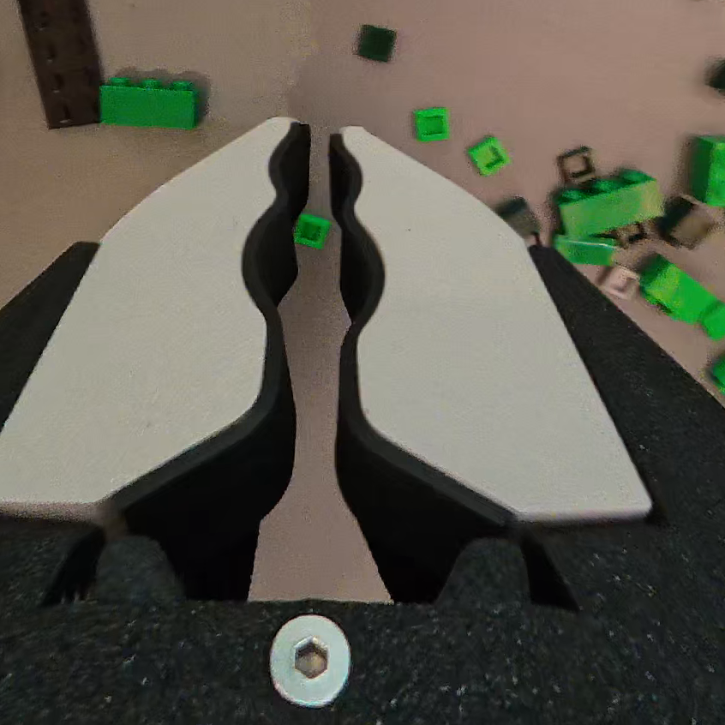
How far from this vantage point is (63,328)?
0.265ft

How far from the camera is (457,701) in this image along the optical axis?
55mm

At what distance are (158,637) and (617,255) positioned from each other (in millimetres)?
164

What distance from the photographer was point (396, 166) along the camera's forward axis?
10.8 cm

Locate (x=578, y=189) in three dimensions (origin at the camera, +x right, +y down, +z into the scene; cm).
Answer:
(5.7, -4.6, 17.9)

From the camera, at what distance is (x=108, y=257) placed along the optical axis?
9.0 centimetres

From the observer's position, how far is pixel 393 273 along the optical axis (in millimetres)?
91

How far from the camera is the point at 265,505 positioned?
0.081m

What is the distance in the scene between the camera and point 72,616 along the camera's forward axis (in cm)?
5.7

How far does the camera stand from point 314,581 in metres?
0.244

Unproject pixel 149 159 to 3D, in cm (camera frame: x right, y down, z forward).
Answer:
(-5.7, -5.4, 17.5)

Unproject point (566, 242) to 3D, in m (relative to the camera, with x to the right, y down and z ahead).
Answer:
(0.053, -0.033, 0.183)

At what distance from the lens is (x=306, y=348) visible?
7.99 inches
